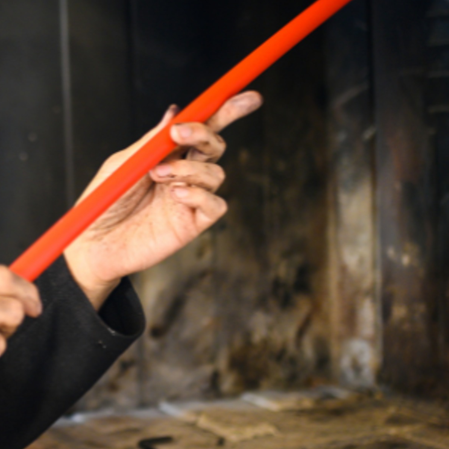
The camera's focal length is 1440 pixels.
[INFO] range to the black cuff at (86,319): 41.7 in.
